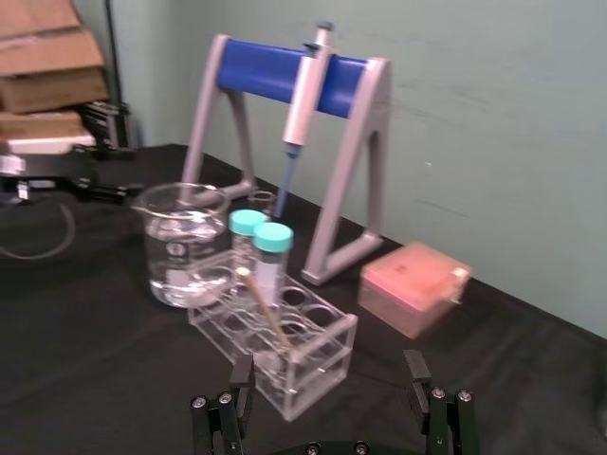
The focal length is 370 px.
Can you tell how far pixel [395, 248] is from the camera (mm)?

595 millimetres

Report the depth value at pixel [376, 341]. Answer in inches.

16.1 inches

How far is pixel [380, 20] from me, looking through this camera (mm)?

802 millimetres

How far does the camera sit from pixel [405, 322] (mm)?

414 millimetres

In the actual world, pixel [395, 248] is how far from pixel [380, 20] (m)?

0.529 metres

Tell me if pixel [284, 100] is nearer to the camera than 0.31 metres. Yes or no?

no

